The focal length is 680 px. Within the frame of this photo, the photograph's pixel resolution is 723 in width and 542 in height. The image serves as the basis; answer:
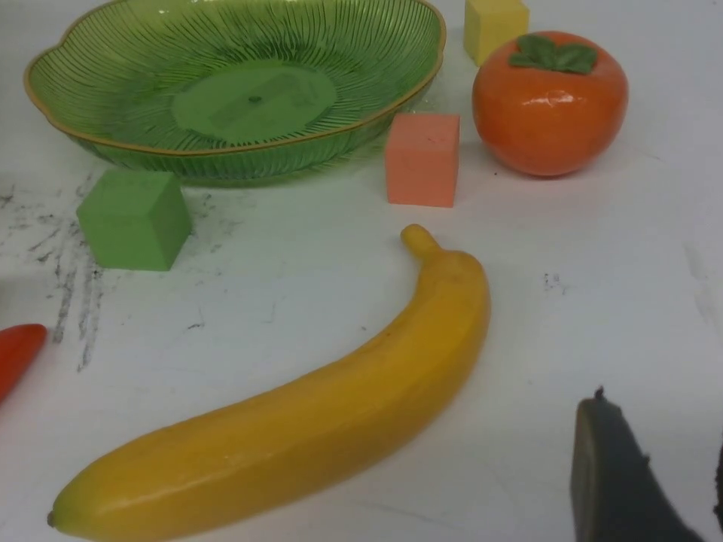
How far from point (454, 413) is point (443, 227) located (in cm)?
11.3

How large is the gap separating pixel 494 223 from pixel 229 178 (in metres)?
0.14

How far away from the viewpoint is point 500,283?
30.9cm

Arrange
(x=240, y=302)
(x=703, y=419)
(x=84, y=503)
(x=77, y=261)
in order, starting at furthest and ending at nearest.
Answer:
(x=77, y=261) > (x=240, y=302) > (x=703, y=419) > (x=84, y=503)

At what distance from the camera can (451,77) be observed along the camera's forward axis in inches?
18.09

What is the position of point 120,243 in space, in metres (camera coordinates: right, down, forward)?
(-0.112, -0.013, 0.328)

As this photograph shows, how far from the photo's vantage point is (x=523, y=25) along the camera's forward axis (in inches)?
17.64

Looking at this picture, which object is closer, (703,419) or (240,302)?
(703,419)

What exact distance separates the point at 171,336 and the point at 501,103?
0.19 meters

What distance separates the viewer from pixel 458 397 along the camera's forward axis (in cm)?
26.4

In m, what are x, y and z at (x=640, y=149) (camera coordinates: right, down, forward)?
(0.157, -0.068, 0.377)

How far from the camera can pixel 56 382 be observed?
29.1 centimetres

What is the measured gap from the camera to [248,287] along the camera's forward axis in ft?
1.06

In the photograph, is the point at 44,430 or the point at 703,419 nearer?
the point at 703,419

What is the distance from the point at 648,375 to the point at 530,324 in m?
0.05

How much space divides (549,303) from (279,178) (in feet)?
0.56

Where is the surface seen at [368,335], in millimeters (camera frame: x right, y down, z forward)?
(3, 28, 293)

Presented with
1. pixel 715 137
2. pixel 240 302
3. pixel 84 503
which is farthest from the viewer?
pixel 715 137

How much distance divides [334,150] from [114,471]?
7.85 inches

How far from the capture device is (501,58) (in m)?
0.35

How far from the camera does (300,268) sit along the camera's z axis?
32.9 cm

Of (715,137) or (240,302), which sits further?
(715,137)

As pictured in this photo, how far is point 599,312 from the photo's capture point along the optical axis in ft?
0.95
